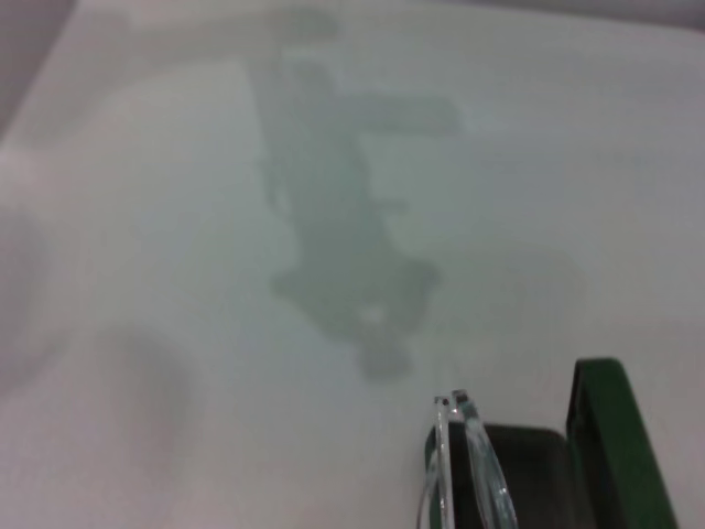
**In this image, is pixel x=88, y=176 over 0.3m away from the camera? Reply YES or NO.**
YES

